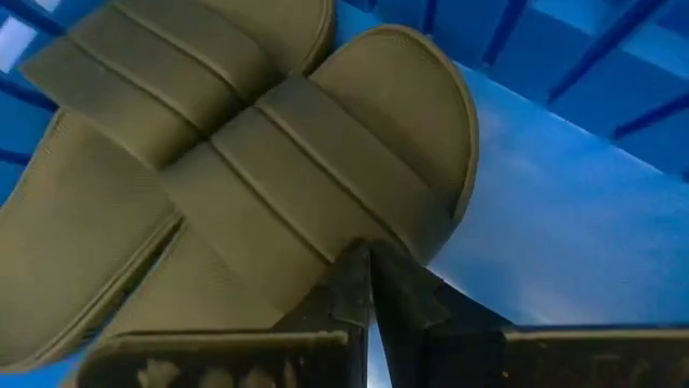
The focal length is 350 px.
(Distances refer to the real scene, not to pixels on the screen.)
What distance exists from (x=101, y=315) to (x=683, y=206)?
0.779 feet

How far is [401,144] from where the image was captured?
135mm

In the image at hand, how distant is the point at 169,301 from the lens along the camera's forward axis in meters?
0.130

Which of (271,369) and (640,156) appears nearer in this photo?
(271,369)

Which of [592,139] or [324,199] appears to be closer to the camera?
[324,199]

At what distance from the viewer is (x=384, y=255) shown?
0.089 meters

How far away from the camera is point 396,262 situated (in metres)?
0.085

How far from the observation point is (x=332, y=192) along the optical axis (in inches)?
4.45

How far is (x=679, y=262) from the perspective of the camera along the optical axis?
139 mm

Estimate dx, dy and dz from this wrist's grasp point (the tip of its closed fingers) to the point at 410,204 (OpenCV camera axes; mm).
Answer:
(12, -14, 7)

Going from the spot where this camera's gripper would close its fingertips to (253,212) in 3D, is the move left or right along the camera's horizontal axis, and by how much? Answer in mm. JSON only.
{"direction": "left", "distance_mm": 38}

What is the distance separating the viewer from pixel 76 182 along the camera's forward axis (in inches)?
5.74

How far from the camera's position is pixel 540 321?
0.483 feet

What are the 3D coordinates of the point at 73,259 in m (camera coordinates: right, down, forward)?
(-0.109, 0.028, 0.140)

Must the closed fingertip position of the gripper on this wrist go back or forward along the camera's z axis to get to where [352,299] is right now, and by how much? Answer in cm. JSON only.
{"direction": "back", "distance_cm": 4.3}

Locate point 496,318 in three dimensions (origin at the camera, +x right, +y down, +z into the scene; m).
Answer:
(0.028, 0.023, 0.062)

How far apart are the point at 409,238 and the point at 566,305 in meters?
0.088

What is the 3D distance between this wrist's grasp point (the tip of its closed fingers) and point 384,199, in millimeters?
17

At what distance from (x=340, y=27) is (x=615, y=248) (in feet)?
0.502

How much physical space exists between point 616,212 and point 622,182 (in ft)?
0.044

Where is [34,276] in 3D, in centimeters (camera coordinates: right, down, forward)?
(-12.6, 3.5, 14.2)

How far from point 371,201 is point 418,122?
4.3cm

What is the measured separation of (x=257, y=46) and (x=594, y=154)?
149 millimetres

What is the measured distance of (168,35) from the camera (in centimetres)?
13.0

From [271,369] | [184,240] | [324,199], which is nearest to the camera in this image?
[271,369]

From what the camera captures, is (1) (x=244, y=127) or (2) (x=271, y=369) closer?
(2) (x=271, y=369)

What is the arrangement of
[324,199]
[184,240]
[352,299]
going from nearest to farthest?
[352,299] → [324,199] → [184,240]
